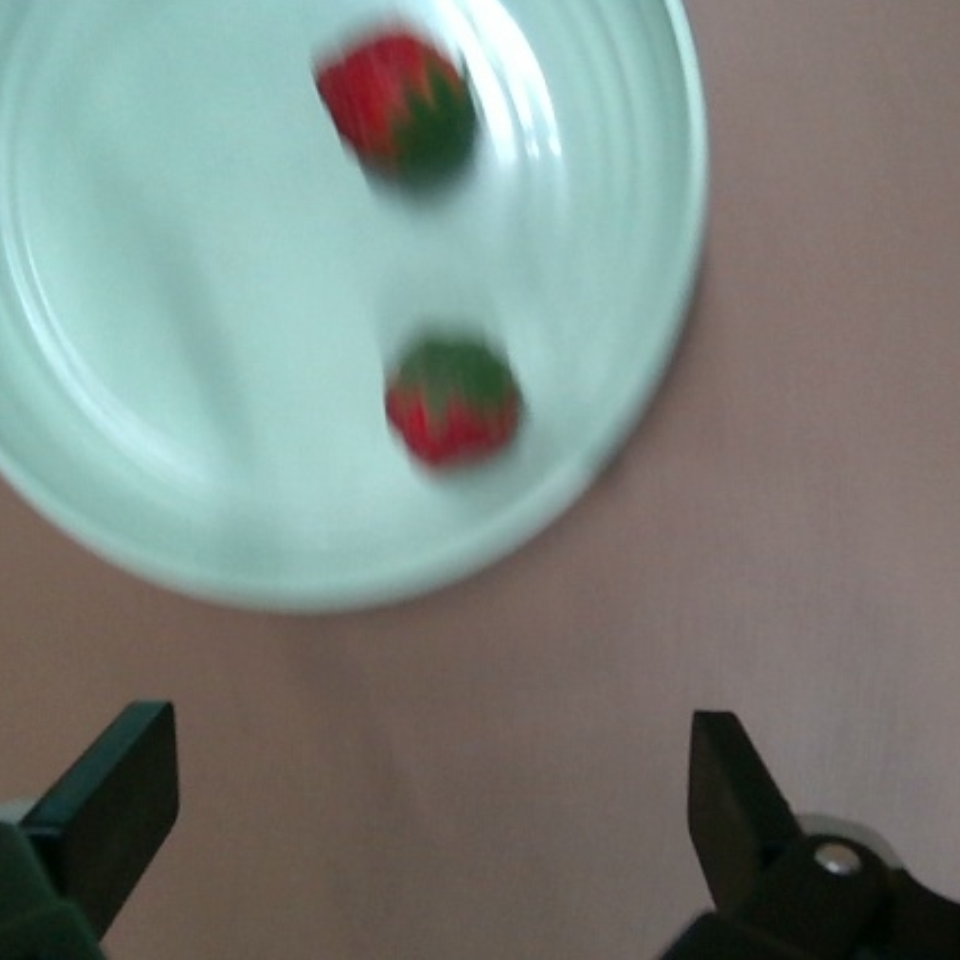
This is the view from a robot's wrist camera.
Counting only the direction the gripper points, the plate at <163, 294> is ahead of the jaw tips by 0.070 m.
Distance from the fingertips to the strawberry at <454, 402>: 0.076 m.
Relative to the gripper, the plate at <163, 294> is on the left.
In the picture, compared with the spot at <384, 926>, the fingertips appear higher.
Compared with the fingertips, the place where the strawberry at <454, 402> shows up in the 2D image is higher.
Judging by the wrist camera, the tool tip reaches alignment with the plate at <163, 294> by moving up.
